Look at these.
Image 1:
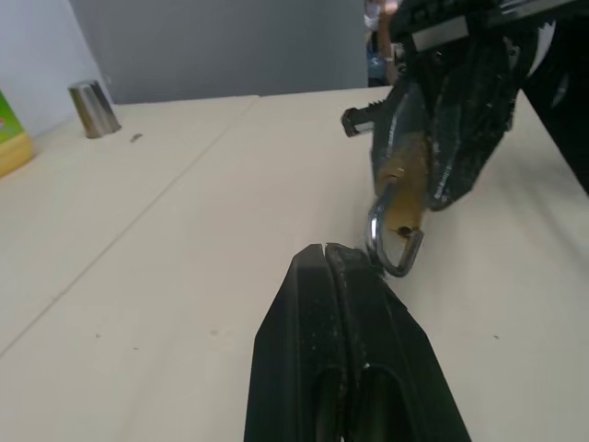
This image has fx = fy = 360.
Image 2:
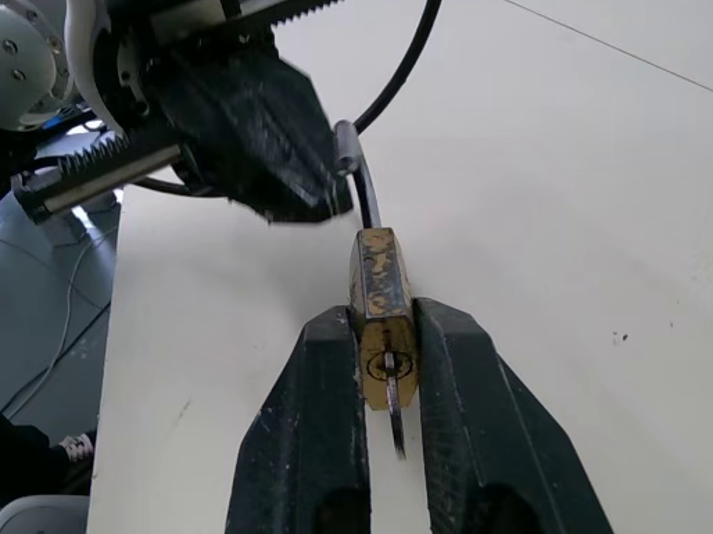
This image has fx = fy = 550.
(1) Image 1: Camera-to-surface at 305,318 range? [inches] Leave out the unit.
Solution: 2.6
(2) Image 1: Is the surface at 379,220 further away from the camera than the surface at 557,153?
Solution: nope
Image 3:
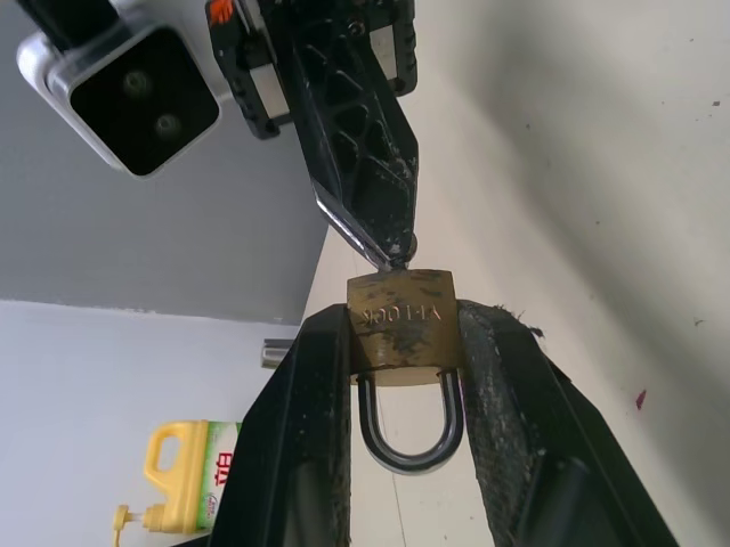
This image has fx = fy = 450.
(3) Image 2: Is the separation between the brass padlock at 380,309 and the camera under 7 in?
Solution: yep
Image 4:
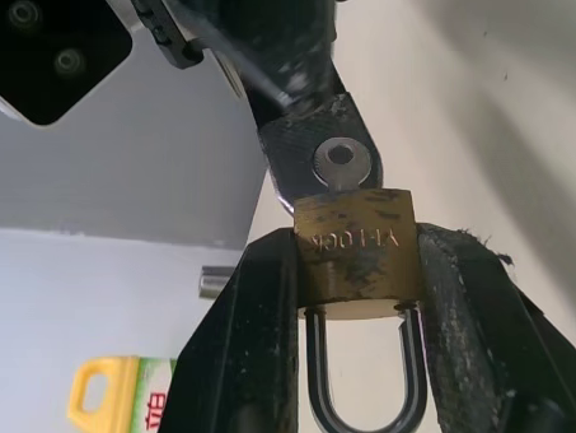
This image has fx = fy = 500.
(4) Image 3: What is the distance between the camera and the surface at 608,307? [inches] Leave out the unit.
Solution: 6.1
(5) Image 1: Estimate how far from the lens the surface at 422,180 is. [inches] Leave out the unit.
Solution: 4.2
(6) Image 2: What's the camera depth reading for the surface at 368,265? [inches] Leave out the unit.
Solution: 3.8
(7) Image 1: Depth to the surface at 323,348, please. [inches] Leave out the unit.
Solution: 2.4
